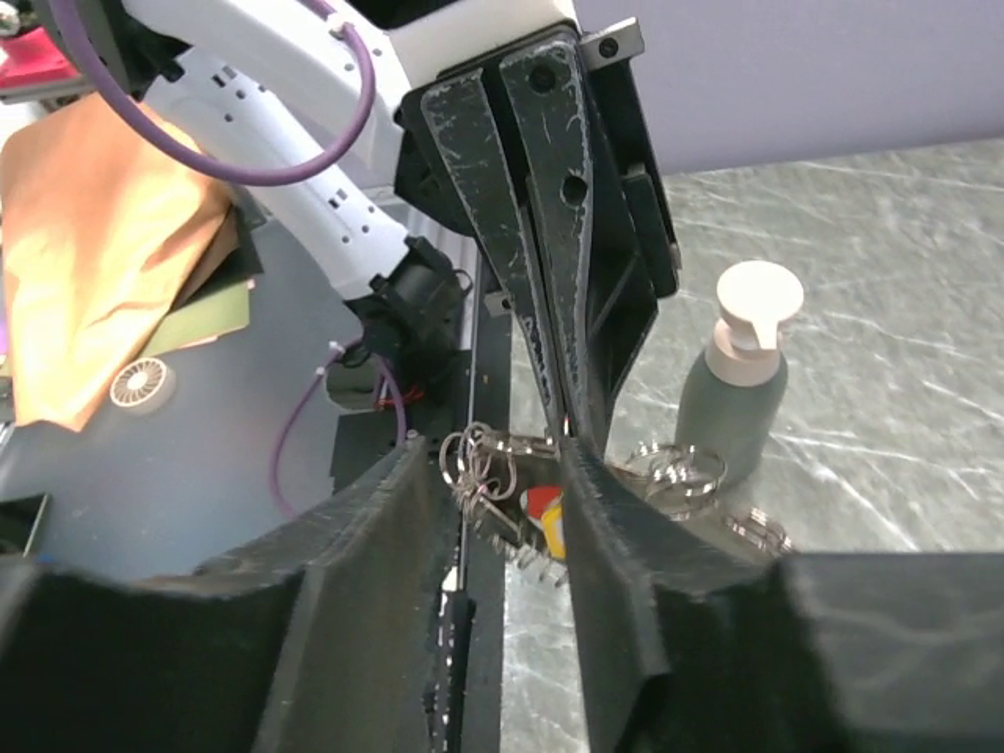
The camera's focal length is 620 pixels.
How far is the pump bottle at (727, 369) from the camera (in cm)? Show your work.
Physical span ≈ 6.4 cm
Endpoints: (697, 359), (785, 388)
Span in the image = √((785 - 697)² + (388 - 359)²) = 93 px
Depth = focal length · physical span / span in the image = 620 · 6.4 / 93 = 42.7 cm
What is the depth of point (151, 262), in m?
0.718
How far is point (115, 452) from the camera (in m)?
0.617
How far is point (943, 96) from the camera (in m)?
0.684
